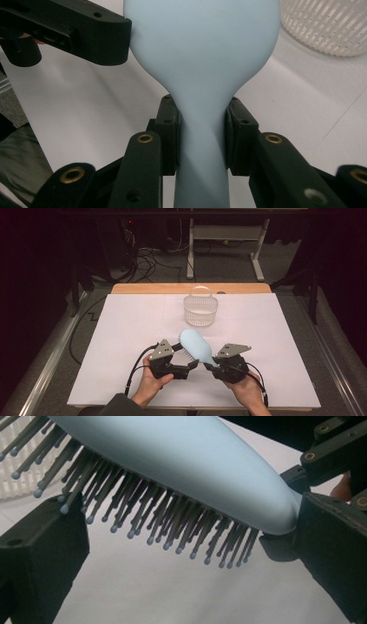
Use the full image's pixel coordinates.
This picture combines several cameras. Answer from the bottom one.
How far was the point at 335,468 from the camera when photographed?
0.486ft

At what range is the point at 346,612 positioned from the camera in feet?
0.262

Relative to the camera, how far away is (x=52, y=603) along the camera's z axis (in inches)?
3.05

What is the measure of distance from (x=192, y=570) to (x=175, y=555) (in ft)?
0.061

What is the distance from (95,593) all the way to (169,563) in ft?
0.210

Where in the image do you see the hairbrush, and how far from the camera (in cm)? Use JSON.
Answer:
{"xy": [163, 431], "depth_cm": 7.5}

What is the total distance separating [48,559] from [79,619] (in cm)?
11.4

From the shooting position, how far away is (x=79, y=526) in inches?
3.75

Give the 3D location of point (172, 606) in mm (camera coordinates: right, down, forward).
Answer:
(-8, 62, 194)

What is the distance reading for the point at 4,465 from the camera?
0.699 feet

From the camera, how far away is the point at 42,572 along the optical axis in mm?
72

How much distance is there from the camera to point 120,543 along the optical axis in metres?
0.227

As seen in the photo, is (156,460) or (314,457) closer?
(156,460)

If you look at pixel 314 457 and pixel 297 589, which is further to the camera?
pixel 297 589

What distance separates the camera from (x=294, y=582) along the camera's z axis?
9.35 inches

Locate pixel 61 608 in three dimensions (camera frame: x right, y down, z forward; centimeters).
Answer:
(-8.1, 5.8, 17.4)

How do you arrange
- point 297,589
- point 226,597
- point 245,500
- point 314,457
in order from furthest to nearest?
1. point 297,589
2. point 226,597
3. point 314,457
4. point 245,500
